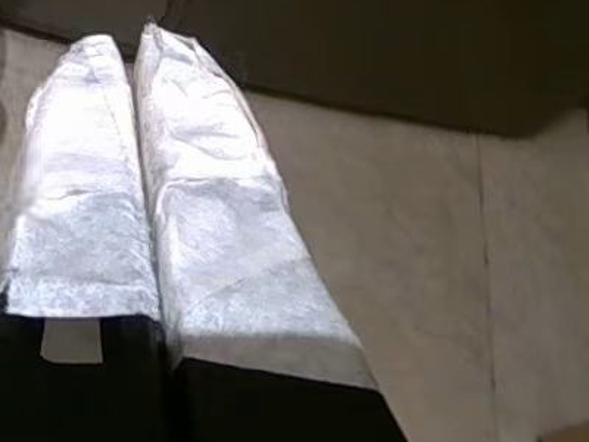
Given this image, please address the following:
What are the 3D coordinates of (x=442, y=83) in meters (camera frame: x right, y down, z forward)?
(0.142, -0.138, 0.991)

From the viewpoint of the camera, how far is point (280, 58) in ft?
3.121

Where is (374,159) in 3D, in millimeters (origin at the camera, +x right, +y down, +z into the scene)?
(80, -66, 1040)

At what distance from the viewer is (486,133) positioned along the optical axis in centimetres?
108.4

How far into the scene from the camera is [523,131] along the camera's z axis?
1.081 meters

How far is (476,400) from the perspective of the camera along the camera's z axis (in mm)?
990

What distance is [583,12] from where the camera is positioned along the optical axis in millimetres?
883

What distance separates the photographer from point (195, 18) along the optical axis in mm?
897

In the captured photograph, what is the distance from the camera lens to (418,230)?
1.028 m

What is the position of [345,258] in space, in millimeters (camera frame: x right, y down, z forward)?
(46, 35, 988)

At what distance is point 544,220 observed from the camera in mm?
1086

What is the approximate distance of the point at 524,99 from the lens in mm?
1019
